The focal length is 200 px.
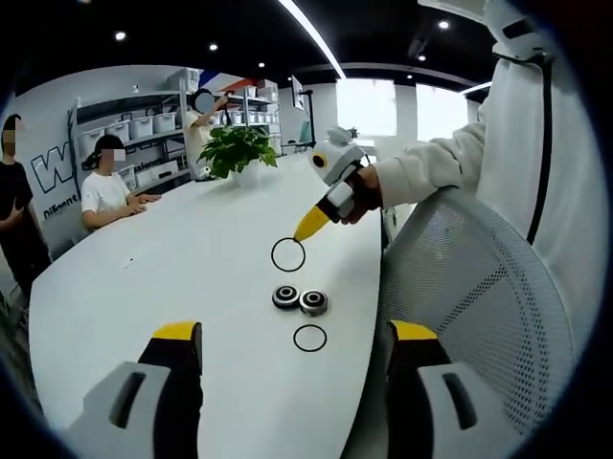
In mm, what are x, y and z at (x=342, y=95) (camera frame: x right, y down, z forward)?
(1079, -3726, 4455)

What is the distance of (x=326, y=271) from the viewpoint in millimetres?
365

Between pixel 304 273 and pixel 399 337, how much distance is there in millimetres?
282

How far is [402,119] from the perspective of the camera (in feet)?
13.79

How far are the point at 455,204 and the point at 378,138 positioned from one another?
536.7cm

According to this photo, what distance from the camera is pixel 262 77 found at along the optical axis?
12.730 feet

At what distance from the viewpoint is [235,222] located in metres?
0.57

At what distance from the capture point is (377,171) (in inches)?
11.35

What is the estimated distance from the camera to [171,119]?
5.769 ft

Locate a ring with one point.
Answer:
(308, 337)

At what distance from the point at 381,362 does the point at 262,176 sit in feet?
3.44

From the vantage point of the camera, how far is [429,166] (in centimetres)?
27.2

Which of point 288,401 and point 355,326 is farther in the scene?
point 355,326

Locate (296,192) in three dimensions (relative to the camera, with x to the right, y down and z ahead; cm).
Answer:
(-2.4, -15.7, 77.5)

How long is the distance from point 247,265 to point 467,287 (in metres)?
0.37

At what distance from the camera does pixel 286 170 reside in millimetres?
1173

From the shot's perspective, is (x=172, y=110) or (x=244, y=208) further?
(x=172, y=110)

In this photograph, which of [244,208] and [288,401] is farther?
[244,208]
